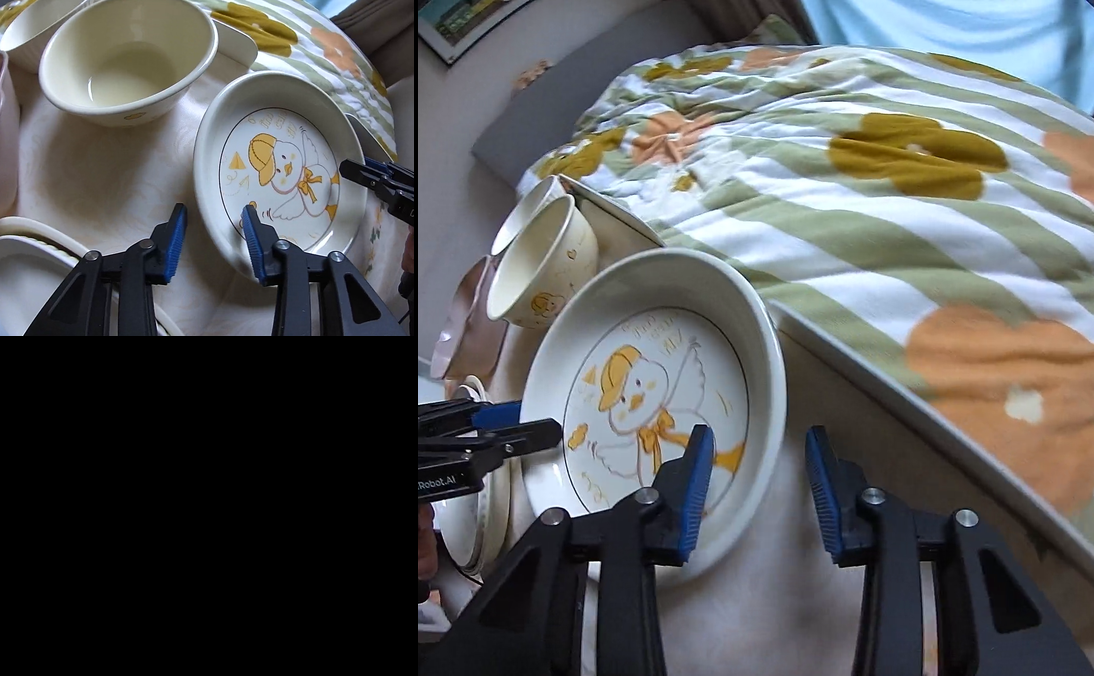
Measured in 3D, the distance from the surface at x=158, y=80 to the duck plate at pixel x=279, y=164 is 11.8 cm.
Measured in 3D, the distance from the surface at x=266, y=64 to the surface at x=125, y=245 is 44.1 cm.
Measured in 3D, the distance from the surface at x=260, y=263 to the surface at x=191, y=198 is 6.9 cm.
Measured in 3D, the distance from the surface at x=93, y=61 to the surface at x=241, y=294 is 22.2 cm.
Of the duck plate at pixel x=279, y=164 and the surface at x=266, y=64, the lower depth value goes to the duck plate at pixel x=279, y=164.
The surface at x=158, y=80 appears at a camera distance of 13.6 cm.
